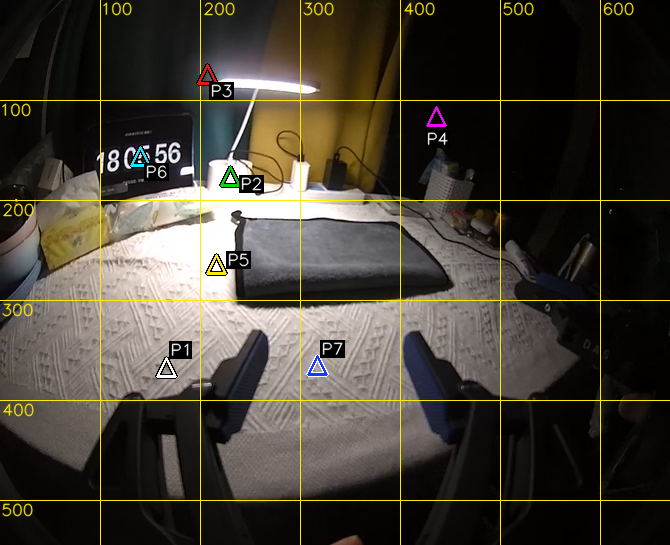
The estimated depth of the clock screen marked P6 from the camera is 0.36 m.
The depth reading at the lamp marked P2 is 0.45 m.
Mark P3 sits 0.36 m from the camera.
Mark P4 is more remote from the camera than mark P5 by 0.28 m.
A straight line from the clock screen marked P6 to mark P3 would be 0.21 m long.
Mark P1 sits 0.17 m from the camera.
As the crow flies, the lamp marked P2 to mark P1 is 0.39 m.
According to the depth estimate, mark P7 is 0.22 m from the camera.
